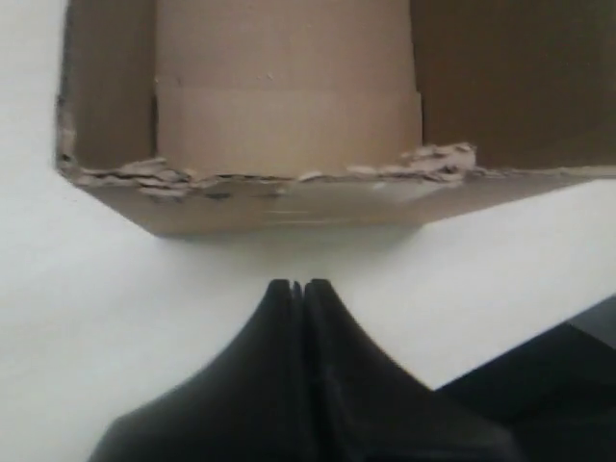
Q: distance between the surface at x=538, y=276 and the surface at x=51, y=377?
The segment joining the surface at x=538, y=276 and the surface at x=51, y=377 has a length of 32.6 cm.
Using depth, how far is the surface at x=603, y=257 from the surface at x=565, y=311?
Going straight from the surface at x=603, y=257 to the surface at x=565, y=311 covers 5.2 cm.
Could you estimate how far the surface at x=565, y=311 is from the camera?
From the lens, the surface at x=565, y=311 is about 34.4 cm away.
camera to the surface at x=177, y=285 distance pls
The distance between the camera and the surface at x=177, y=285 comes out to 29.5 cm.
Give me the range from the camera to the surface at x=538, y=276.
The depth of the surface at x=538, y=276 is 34.6 cm.
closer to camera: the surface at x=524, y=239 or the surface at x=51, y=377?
The surface at x=524, y=239 and the surface at x=51, y=377 differ in depth, and the closer of them is the surface at x=51, y=377.
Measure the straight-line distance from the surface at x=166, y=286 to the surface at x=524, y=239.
Taking depth into account, the surface at x=166, y=286 and the surface at x=524, y=239 are 25.3 cm apart.
